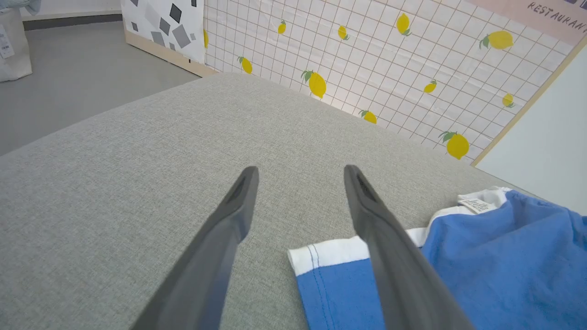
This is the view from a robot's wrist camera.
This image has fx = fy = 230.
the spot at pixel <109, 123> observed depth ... 26.3 cm
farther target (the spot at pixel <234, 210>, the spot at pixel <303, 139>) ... The spot at pixel <303, 139>
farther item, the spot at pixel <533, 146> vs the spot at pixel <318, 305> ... The spot at pixel <533, 146>
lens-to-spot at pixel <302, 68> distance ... 90.6 cm
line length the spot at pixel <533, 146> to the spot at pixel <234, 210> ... 126.1 cm
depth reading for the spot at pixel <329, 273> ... 17.2 cm
